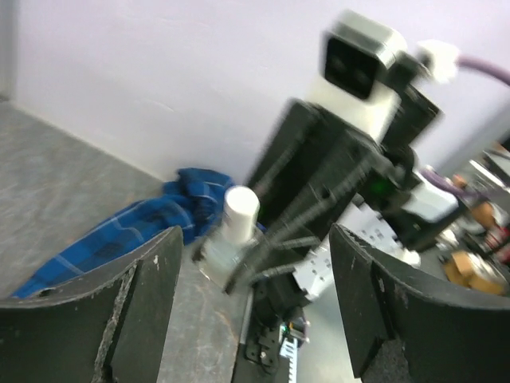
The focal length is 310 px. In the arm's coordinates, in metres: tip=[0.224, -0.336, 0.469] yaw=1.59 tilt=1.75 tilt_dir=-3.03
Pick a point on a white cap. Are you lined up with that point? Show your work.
White cap: pixel (241, 207)
Where the gripper would land if lowered vertically: (223, 278)
Offset right in the picture ≈ -0.010 m, after correcting for the viewing angle (in raw pixels, the point is right of the landing spot)
Offset up in the picture ≈ 0.009 m
Picture right, in the arm's axes = (cos(yaw), sin(yaw)) = (cos(1.59), sin(1.59)) = (-0.019, 1.000)
Picture up, in the arm's axes = (-sin(yaw), cos(yaw)) = (-1.000, -0.019)
Move = offset right × picture right + offset up × picture up = -0.010 × (-0.019, 1.000) + 0.009 × (-1.000, -0.019) = (-0.009, -0.010) m
New position = tip + move = (0.224, -0.336) + (-0.009, -0.010) = (0.215, -0.346) m
Length of the move = √((-0.009)² + (-0.010)²) = 0.013 m
Lined up (within 0.02 m)? 0.013 < 0.02, so yes
